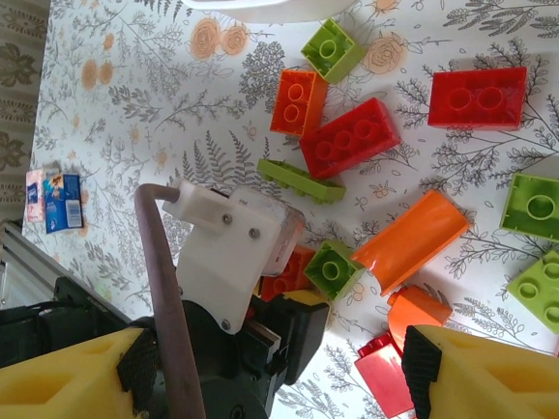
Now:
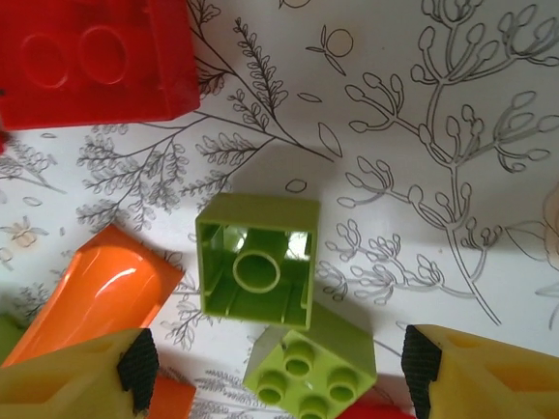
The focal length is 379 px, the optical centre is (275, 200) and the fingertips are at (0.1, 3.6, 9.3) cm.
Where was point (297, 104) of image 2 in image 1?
out of view
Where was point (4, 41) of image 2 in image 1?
[444, 90]
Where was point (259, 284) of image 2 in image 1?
[540, 215]
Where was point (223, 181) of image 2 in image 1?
[518, 173]
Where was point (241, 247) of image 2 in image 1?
[532, 195]
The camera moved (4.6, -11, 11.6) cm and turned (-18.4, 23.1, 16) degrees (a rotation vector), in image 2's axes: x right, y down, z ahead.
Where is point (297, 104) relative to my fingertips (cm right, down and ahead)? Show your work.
Match in image 1: out of view, so can't triangulate
Estimated depth ≈ 10.5 cm
Right of the camera = (x - centre x) · depth / focal length = (297 - 275) · 10.5 / 379 = 0.6 cm
Down from the camera = (y - centre y) · depth / focal length = (104 - 200) · 10.5 / 379 = -2.7 cm
From the fingertips = (right, down, depth) - fingertips = (0.6, -2.7, 10.5) - (0.1, 3.6, 9.3) = (0.5, -6.3, 1.2) cm
Would the fingertips close on that exact spot? no
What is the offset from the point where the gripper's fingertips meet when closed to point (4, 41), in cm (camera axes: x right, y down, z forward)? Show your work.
Match in image 1: (444, 90)
Lens distortion: small
Corrected for the turn = (444, 90) rotated by (18.4, -23.1, -16) degrees = (238, -72)
Disparity in x = 238 - 4 = 234 px
Pixels from centre = 238 - 275 = -37 px
Depth = (focal length · move right - pixels from centre · move ahead) / disparity = (379 · 4.6 - (-37) · 11.6) / 234 = (1743.4 - (-429.2)) / 234 = 2172.6 / 234 = 9.3 cm
Right of the camera = (x - centre x) · depth / focal length = (4 - 275) · 9.3 / 379 = -6.6 cm
Down from the camera = (y - centre y) · depth / focal length = (41 - 200) · 9.3 / 379 = -3.9 cm
From the fingertips = (right, down, depth) - fingertips = (-6.6, -3.9, 9.3) - (0.1, 3.6, 9.3) = (-6.7, -7.5, 0.0) cm
Would the fingertips close on that exact spot? no
